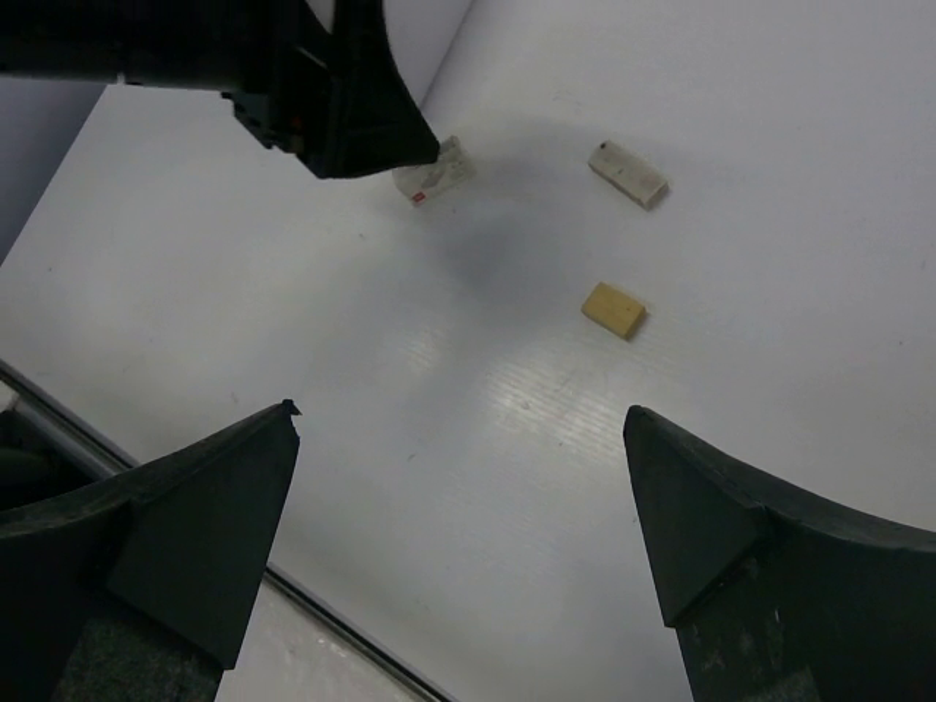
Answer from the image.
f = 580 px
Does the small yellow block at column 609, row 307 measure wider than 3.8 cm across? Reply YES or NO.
NO
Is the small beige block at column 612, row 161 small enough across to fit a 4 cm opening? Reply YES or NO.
YES
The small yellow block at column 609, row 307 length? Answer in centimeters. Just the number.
3.4
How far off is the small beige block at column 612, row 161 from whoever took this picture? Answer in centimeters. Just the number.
37.3
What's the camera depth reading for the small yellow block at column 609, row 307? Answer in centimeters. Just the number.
34.5
